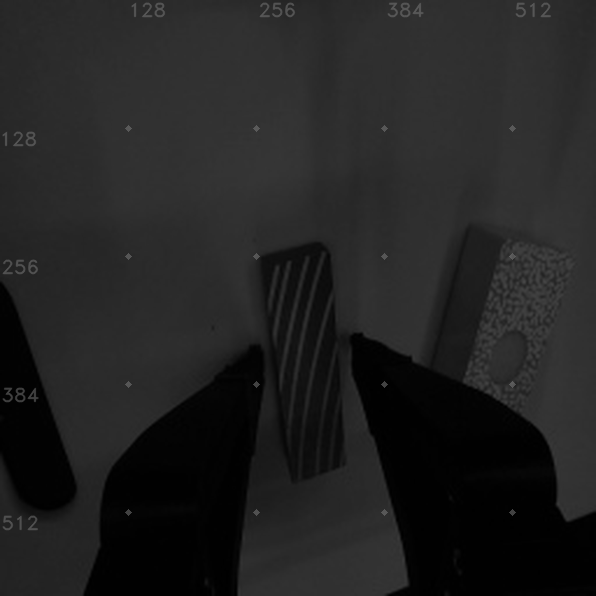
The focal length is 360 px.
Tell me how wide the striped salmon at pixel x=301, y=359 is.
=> About 2.4 cm.
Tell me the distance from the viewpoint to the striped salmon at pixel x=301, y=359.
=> I'd estimate 13.6 cm.
